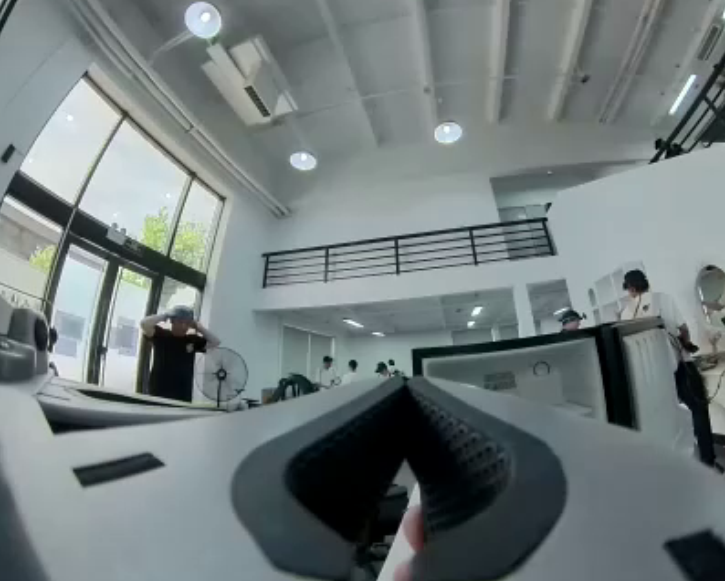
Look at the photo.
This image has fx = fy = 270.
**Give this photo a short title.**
Gripper view of a busy white hall

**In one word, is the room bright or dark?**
Bright

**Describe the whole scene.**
A gripper with dark, textured fingers fills the foreground of a tall white room with large windows on the left. Several people are around the room, including one in a black T-shirt with their hands raised to their head near a standing fan. A balcony with a black railing runs along the back, and round lamps hang from the ceiling.

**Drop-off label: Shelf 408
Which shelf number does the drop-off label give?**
The label gives shelf 408.

**The point seen at [528, 371] or point [315, 419], which one's closer?**
point [315, 419]

